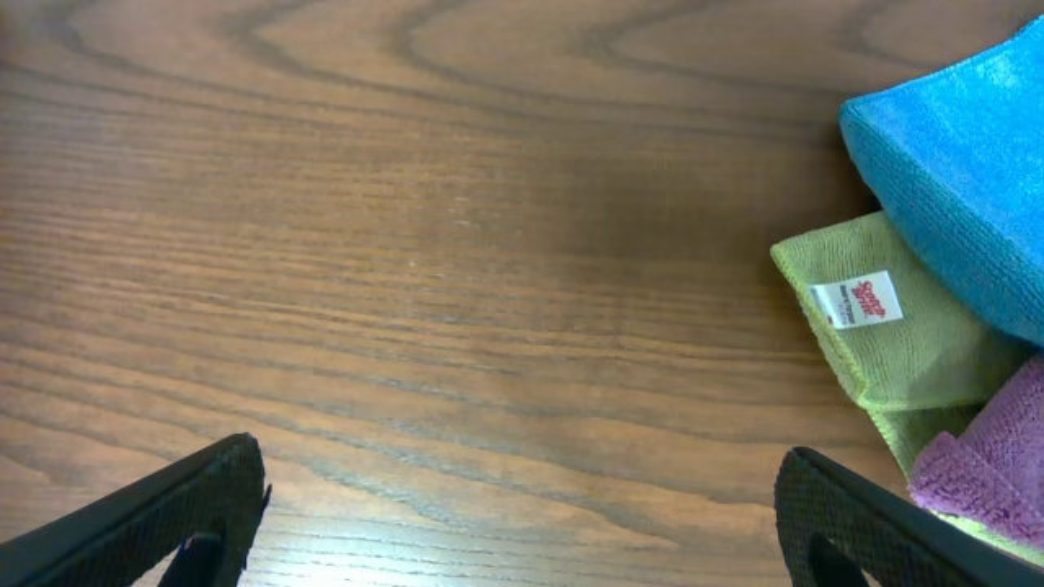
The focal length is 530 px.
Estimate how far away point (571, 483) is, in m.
0.234
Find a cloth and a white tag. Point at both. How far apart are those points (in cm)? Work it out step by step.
Cloth: pixel (943, 136), depth ≈ 24.9 cm
White tag: pixel (857, 300), depth ≈ 22.7 cm
Difference across the image ≈ 9.6 cm
Depth difference = 24.9 - 22.7 = 2.2 cm
Straight-line distance = sqrt(difference across the image^2 + depth difference^2) = sqrt(9.6^2 + 2.2^2) = 9.8 cm
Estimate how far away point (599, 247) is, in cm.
25.7
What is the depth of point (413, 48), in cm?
28.7
